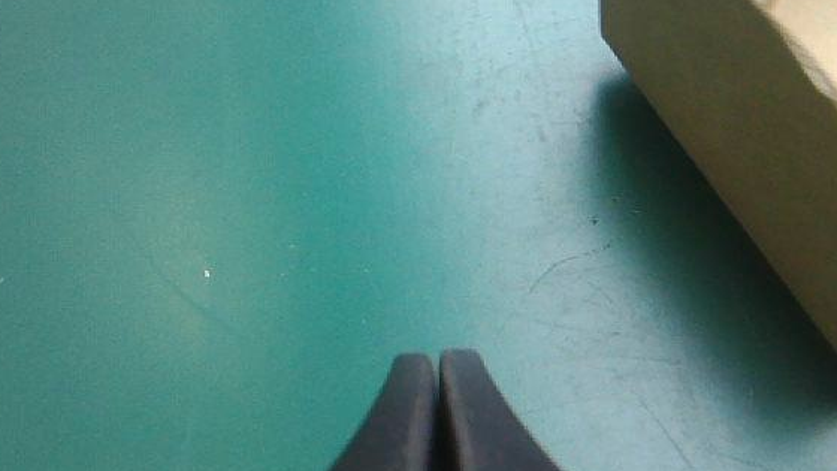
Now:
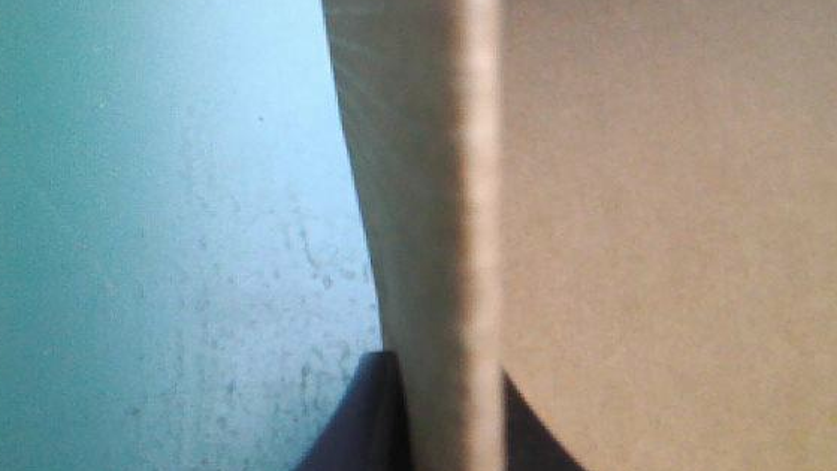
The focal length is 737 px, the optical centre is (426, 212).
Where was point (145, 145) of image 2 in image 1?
out of view
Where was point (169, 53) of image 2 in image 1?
out of view
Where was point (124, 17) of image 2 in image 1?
out of view
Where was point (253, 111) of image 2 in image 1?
out of view
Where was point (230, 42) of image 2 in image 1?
out of view
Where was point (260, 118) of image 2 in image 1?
out of view
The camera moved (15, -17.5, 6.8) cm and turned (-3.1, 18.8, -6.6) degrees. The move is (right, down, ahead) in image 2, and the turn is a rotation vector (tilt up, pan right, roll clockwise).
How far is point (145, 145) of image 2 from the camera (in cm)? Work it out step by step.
Match in image 1: out of view, so can't triangulate
Estimated depth ~ 37.1 cm
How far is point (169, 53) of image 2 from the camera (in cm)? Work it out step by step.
Match in image 1: out of view, so can't triangulate
Estimated depth ~ 39.7 cm
